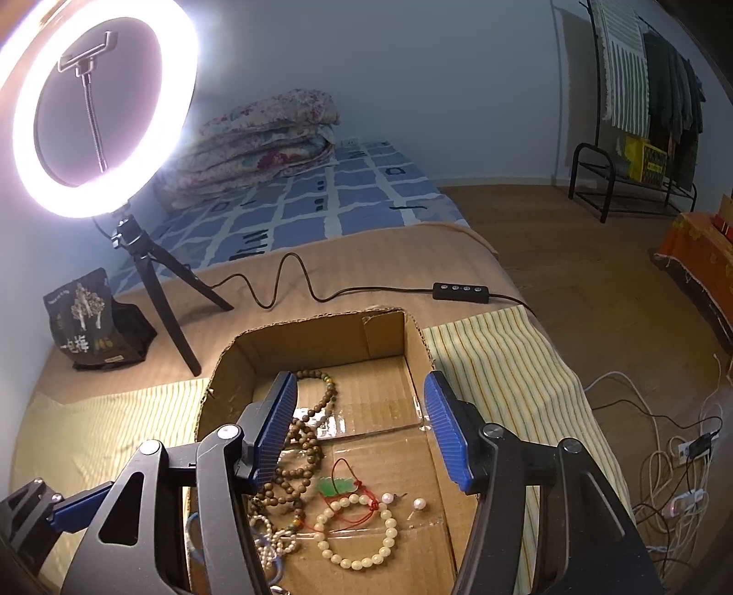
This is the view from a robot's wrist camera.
Question: Please tell me the depth of the spot at pixel x=347, y=234 as seen from the camera. Use a full sentence.
Answer: Seen from the camera, the spot at pixel x=347, y=234 lies at a depth of 20.0 inches.

Question: what is distance of the spot at pixel x=494, y=123 to the camera
Use a full sentence.
Answer: In this image, the depth of the spot at pixel x=494, y=123 is roughly 48.3 inches.

Question: How far away does the spot at pixel x=294, y=181 sit from the point where this was shot? Use a full sentence.
Answer: The range from the camera to the spot at pixel x=294, y=181 is 34.1 inches.

Question: Check the photo: how much farther is the spot at pixel x=394, y=69 than the spot at pixel x=534, y=497? Use a full sentence.
Answer: The distance from the camera to the spot at pixel x=394, y=69 exceeds that to the spot at pixel x=534, y=497 by 34.8 inches.

